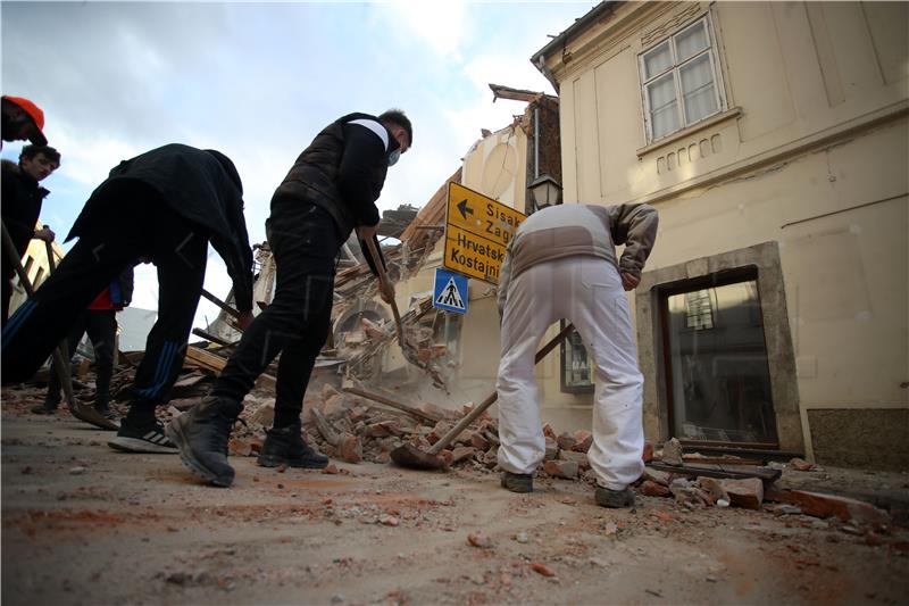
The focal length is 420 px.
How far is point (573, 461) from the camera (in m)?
3.10
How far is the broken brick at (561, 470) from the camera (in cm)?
269.5
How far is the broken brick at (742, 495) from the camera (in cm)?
209.4
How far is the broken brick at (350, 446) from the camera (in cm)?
283.8
